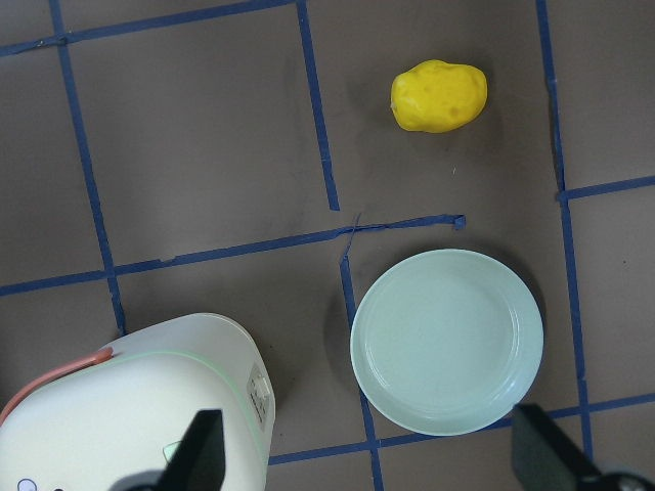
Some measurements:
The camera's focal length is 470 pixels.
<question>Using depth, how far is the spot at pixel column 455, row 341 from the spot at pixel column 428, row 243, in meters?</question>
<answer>0.107 meters</answer>
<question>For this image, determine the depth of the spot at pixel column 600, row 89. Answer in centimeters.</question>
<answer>47.6 centimeters</answer>
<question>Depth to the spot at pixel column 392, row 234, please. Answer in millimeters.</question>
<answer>494 millimeters</answer>
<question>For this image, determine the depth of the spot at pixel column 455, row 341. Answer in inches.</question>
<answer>19.7 inches</answer>
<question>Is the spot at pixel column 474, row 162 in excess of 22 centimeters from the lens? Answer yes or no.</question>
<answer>yes</answer>
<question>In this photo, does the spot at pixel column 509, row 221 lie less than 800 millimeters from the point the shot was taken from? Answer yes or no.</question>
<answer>yes</answer>
